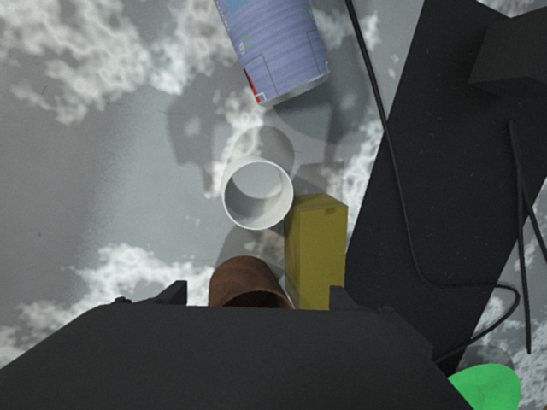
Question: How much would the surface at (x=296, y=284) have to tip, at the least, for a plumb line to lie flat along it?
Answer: 1 degree

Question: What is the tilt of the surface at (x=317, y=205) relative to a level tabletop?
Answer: 89 degrees

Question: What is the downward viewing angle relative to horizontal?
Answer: 67 degrees

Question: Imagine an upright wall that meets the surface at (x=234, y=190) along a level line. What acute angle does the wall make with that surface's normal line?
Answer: 0 degrees

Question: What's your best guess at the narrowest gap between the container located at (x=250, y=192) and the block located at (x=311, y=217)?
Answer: 0.4 cm

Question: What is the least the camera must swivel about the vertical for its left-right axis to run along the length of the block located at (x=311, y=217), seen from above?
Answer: 88 degrees

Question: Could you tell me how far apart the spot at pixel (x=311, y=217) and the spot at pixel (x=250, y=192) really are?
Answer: 5.3 cm

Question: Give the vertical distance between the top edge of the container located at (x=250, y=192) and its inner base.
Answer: 2.5 cm

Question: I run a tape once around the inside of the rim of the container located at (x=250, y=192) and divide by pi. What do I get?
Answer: 5.0 cm

